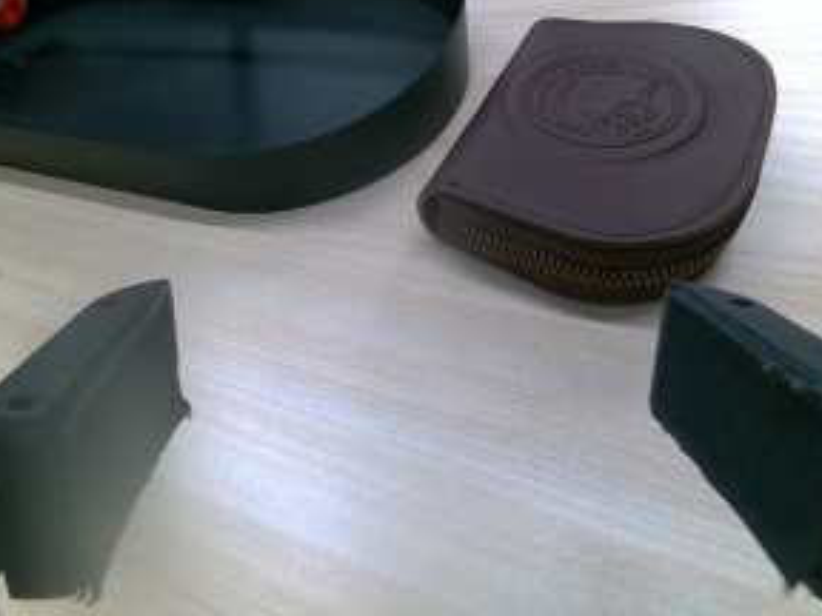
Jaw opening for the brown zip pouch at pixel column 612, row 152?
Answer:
about 0.084 m
